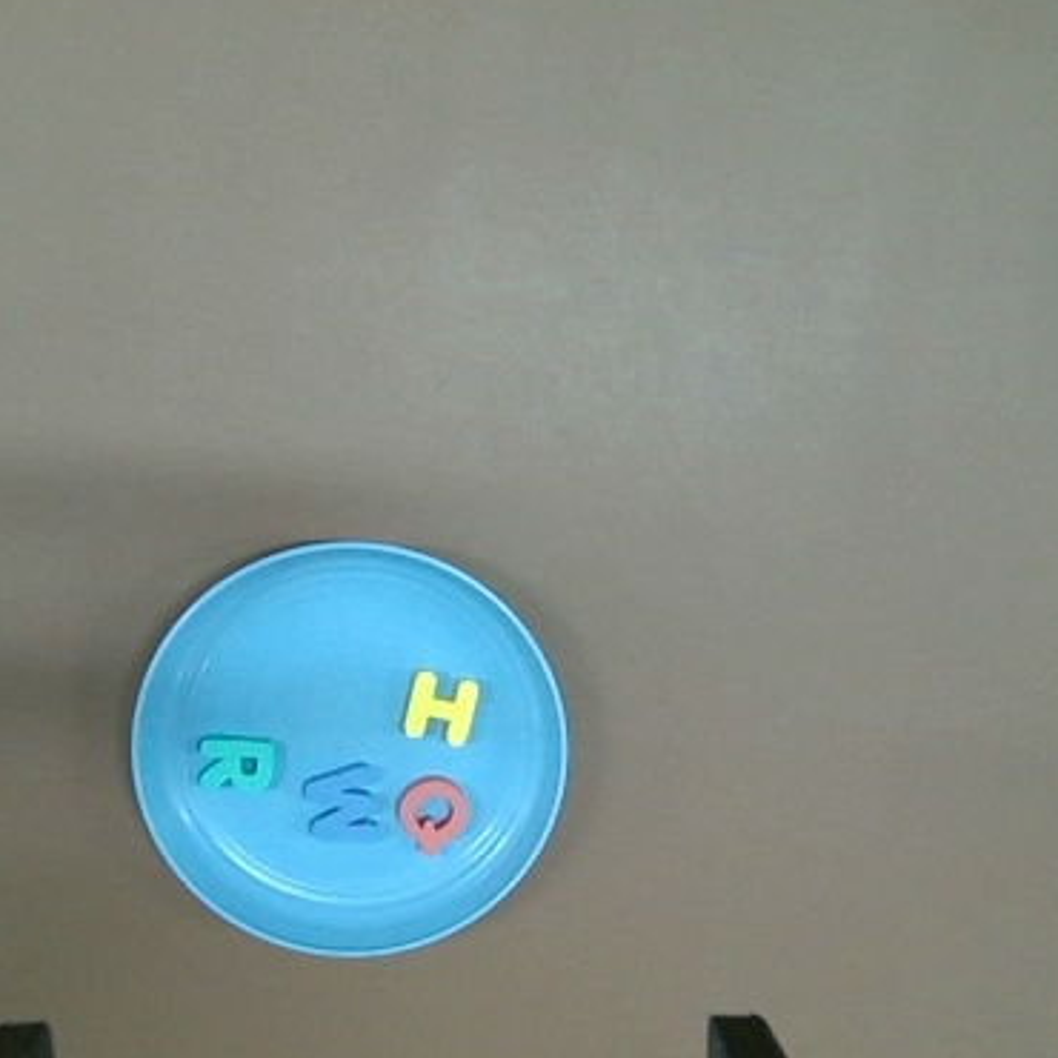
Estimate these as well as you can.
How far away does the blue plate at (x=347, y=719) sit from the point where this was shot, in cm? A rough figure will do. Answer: About 52 cm.
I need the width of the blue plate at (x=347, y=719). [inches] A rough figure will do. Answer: I'd put it at 8 in.
